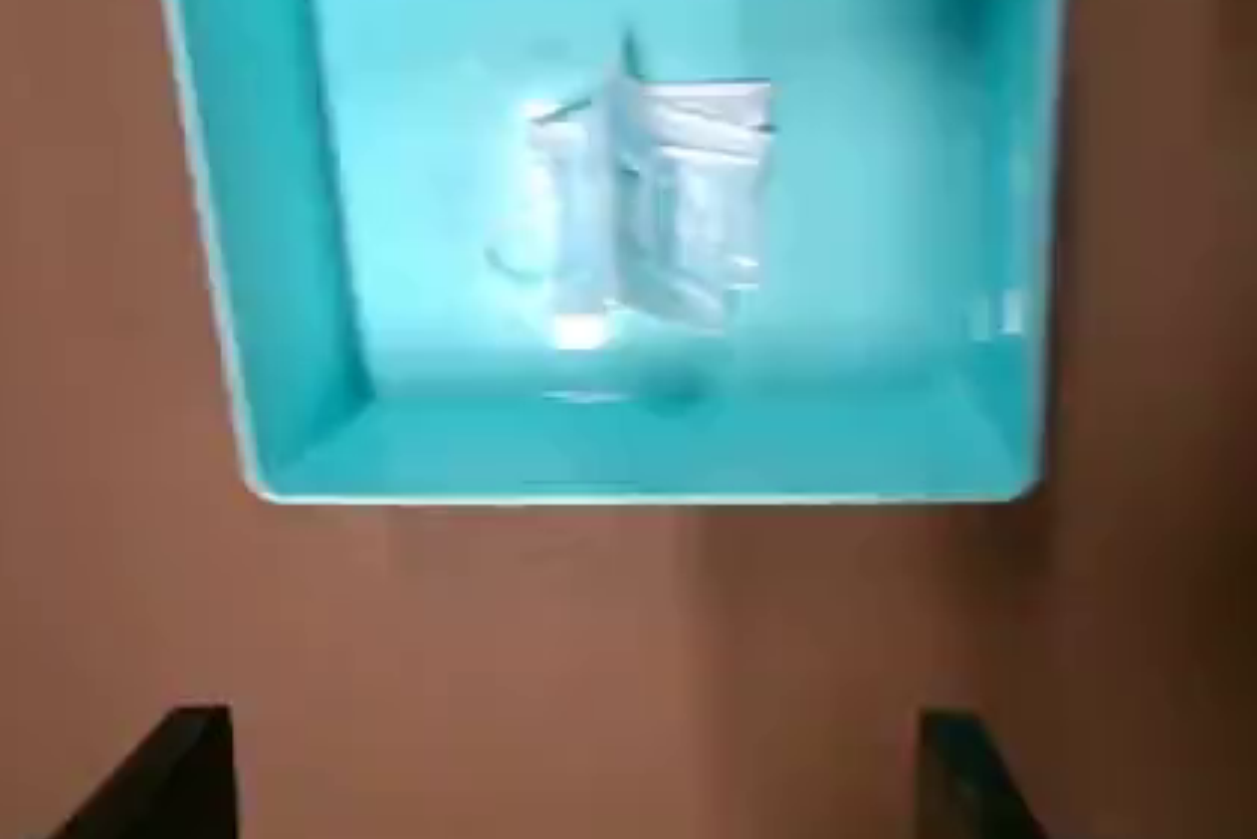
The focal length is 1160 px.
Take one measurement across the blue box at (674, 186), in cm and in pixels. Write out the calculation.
Actual size ~ 32.2 cm
Edge pixels: (200, 212), (1053, 166)
Apparent size = sqrt((1053 - 200)**2 + (212 - 166)**2) = 854 px
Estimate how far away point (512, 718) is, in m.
0.63
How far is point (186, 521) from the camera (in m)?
0.61
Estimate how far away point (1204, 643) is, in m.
0.57
